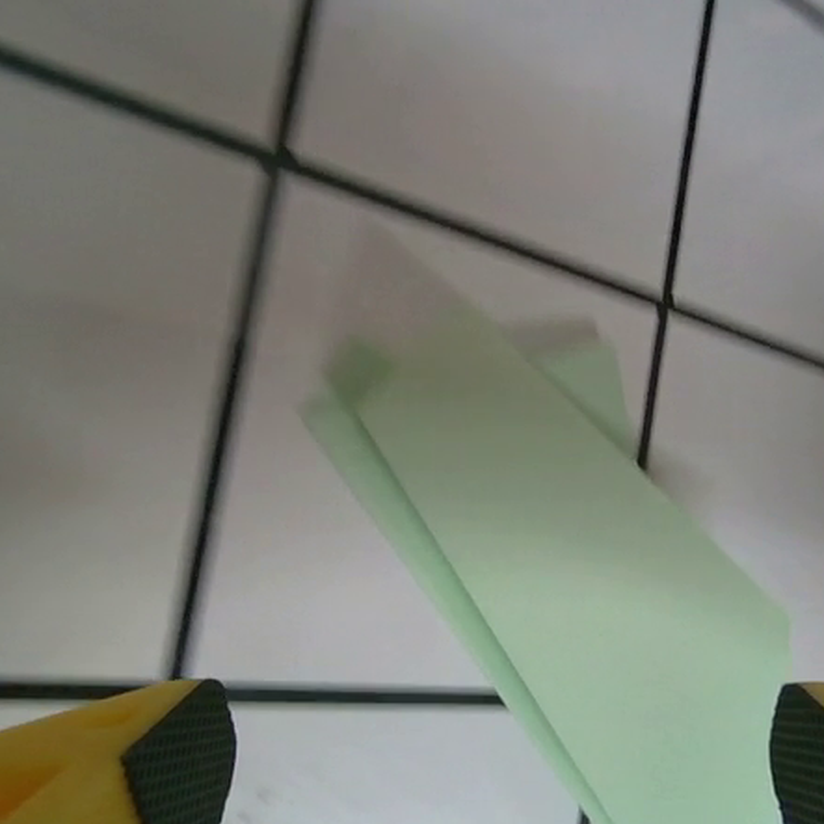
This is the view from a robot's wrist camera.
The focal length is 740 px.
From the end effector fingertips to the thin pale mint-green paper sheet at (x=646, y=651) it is 10.2 cm.
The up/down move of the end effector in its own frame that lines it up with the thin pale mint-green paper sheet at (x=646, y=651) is 5.7 cm down.
